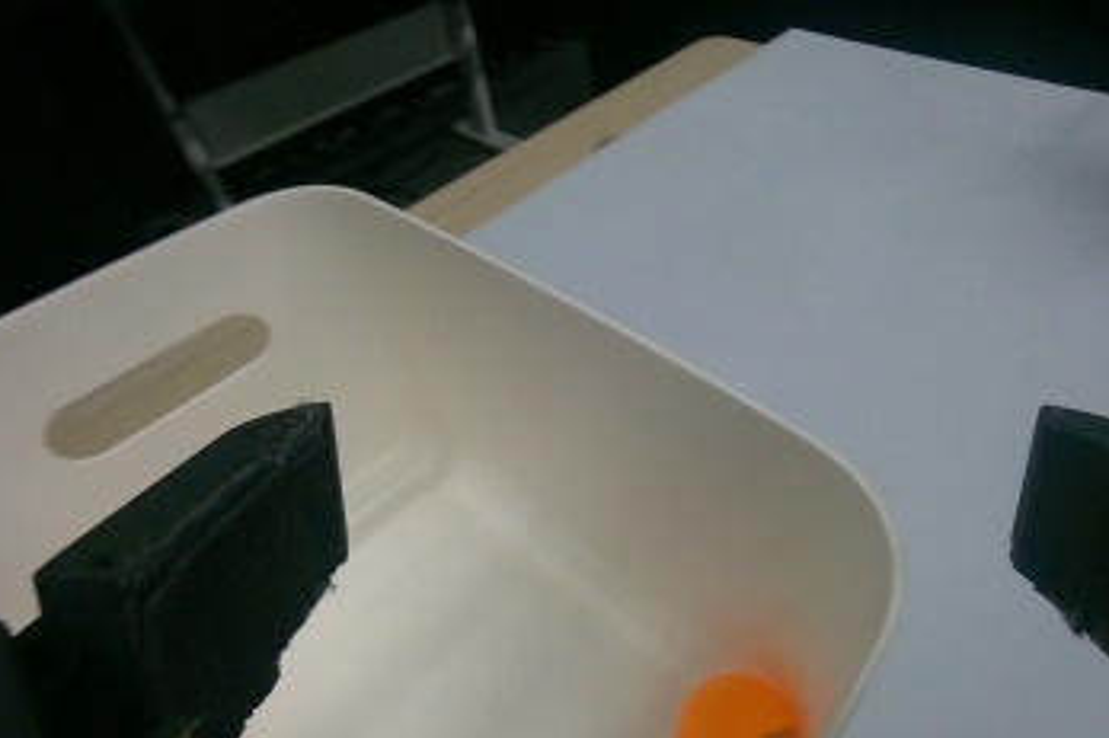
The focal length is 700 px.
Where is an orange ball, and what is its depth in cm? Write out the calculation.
Position in the image: (736, 723)
Endpoints: (682, 720), (797, 720)
Span in the image = 797 − 682 = 115 px
Real span ≈ 4.0 cm
Depth = focal length × real span / span in the image = 700 × 4.0 / 115 = 24.3 cm
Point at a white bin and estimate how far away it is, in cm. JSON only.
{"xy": [618, 544], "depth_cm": 28.2}
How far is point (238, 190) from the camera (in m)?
2.00
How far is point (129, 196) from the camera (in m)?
1.41
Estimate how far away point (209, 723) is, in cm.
6.2
